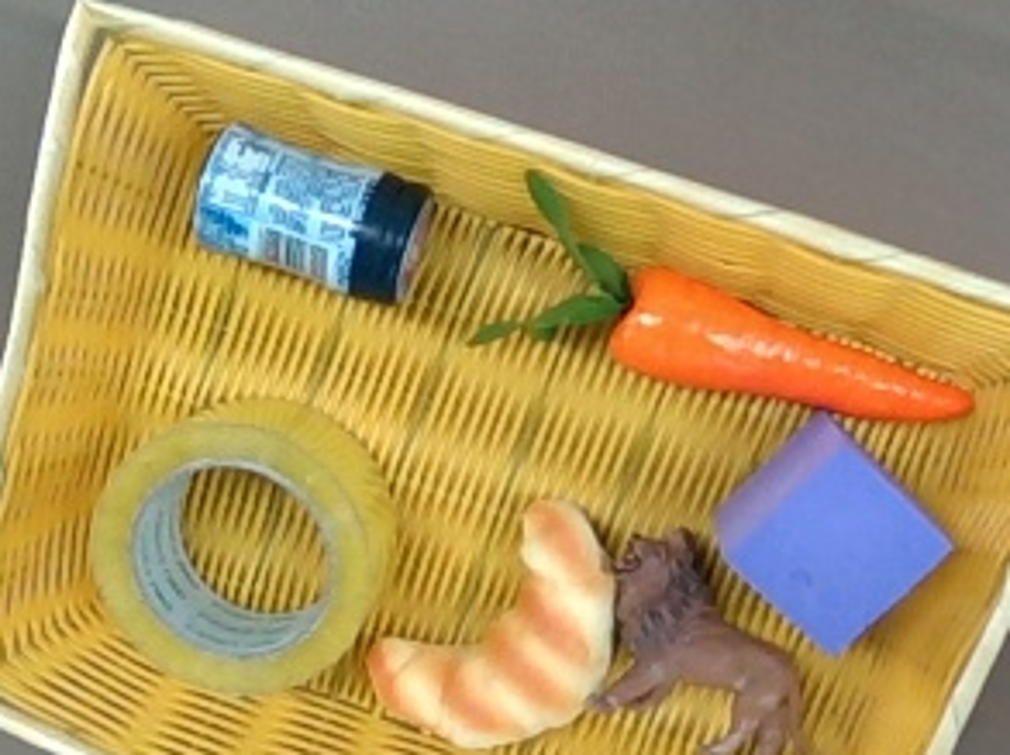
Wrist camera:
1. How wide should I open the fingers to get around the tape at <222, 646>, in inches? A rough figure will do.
Probably around 5 in.
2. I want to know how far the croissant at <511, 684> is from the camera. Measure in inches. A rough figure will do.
Close to 21 in.
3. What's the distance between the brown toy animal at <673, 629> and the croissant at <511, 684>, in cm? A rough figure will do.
Roughly 7 cm.
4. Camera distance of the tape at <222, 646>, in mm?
The camera is 536 mm from the tape at <222, 646>.
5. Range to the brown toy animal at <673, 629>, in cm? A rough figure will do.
The brown toy animal at <673, 629> sits about 54 cm away.
